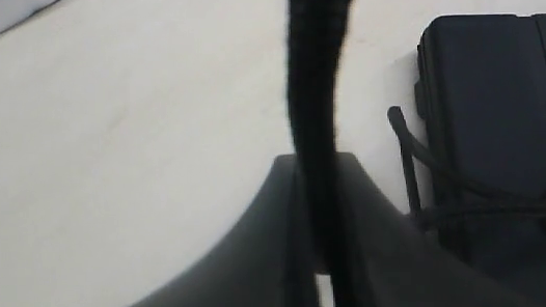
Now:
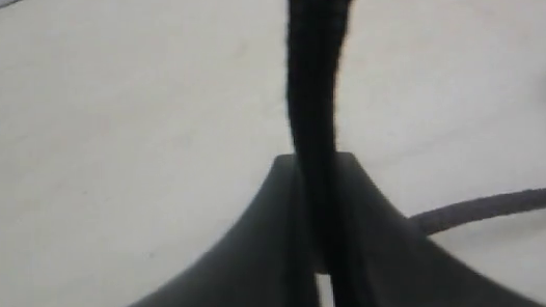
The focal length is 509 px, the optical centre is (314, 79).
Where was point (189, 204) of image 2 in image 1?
[77, 299]
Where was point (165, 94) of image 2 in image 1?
[38, 185]
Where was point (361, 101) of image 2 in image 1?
[246, 152]
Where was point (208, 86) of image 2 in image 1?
[83, 167]
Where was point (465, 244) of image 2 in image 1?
hidden
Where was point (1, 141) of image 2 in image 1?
out of view
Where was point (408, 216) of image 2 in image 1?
hidden
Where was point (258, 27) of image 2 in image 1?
[131, 95]
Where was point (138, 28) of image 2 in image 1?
[1, 118]
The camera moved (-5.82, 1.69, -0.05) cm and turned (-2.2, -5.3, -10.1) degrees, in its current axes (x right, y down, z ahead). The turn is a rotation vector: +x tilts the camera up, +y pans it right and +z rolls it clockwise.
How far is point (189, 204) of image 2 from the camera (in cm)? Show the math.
In image 1: (77, 299)
Lens distortion: small
With the camera's turn undone = (77, 299) rotated by (2.2, 5.3, 10.1) degrees = (104, 230)
Shift in x = 104 − 189 = -85 px
Pixels from centre = 104 − 314 = -210 px
Depth = (focal length × move right − pixels from centre × move ahead) / shift = (509 × (-5.82) − (-210) × (-0.05)) / (-85) = (-2962.38 − 10.5) / (-85) = -2972.88 / (-85) = 35.0 cm
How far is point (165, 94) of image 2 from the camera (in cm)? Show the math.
In image 1: (38, 185)
Lens distortion: small
With the camera's turn undone = (38, 185) rotated by (2.2, 5.3, 10.1) degrees = (86, 117)
Shift in x = 86 − 165 = -79 px
Pixels from centre = 86 − 314 = -228 px
Depth = (focal length × move right − pixels from centre × move ahead) / shift = (509 × (-5.82) − (-228) × (-0.05)) / (-79) = (-2962.38 − 11.4) / (-79) = -2973.78 / (-79) = 37.6 cm
